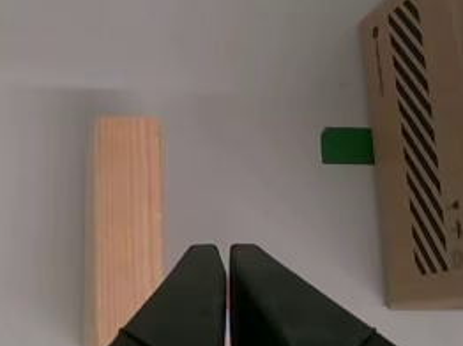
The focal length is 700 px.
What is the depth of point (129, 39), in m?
0.44
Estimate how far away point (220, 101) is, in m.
0.44
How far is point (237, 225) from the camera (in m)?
0.43
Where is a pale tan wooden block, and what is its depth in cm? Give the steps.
Position in the image: (128, 175)
Opposite edges: (87, 234), (161, 236)
Size in the image = √((161 - 87)² + (236 - 234)²) = 74 px
Real size ≈ 3.8 cm
Depth = focal length · real size / size in the image = 700 · 3.8 / 74 = 35.9 cm
